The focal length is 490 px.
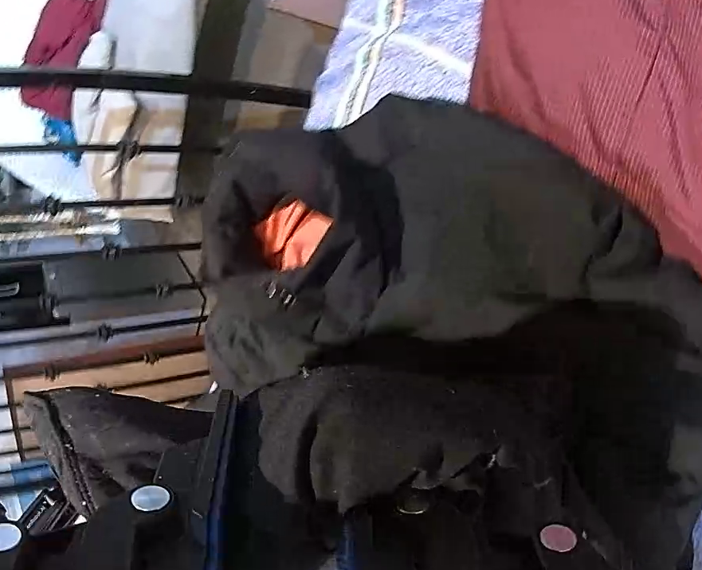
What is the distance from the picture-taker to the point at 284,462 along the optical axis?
9.1 cm

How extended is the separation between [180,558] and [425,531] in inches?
1.58

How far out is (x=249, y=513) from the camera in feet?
0.285

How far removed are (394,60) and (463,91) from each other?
61 millimetres

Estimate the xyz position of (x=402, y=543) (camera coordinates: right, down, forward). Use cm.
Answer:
(1.0, 4.4, 7.4)

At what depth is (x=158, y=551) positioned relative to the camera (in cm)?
6.6

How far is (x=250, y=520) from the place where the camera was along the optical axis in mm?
86

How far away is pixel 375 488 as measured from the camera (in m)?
0.083

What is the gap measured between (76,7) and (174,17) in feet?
1.470

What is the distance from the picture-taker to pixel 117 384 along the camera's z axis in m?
1.191

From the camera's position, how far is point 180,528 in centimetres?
7.2

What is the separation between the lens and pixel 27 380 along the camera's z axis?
0.994 meters

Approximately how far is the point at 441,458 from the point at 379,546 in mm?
21

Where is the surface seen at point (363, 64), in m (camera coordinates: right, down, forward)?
(0.013, -0.154, 0.319)

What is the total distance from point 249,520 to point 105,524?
0.030 meters

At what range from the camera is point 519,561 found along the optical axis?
6.6 cm

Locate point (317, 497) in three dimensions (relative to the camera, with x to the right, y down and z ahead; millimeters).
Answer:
(-5, 41, 88)
